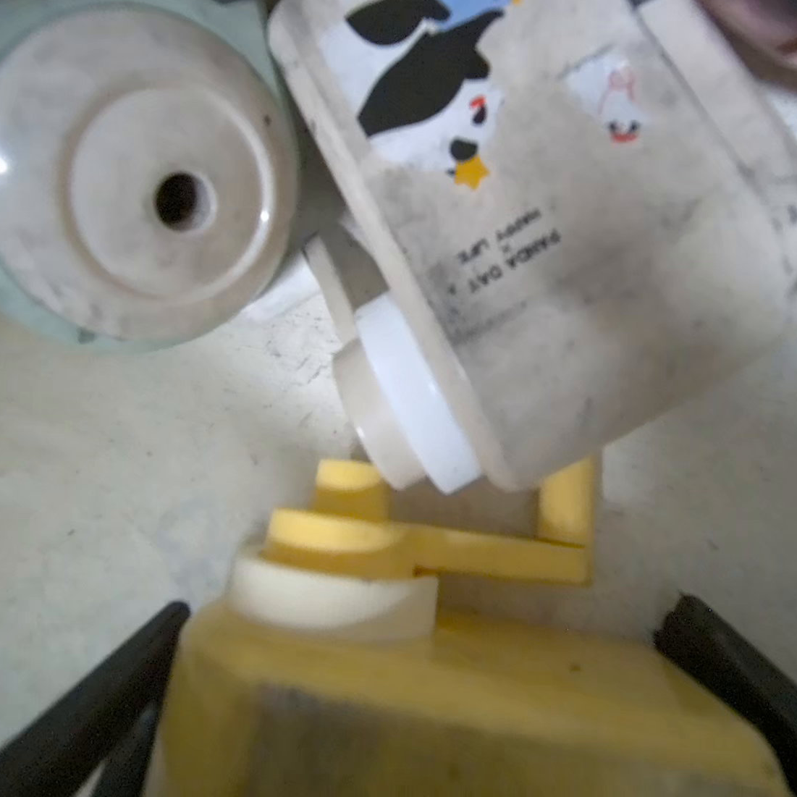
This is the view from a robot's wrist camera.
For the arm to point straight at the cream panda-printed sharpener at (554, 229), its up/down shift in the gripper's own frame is 7.2 cm up.
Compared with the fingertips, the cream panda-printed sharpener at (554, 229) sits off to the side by 1.6 cm to the right.
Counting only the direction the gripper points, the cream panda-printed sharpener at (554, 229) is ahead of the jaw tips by 0.8 cm.
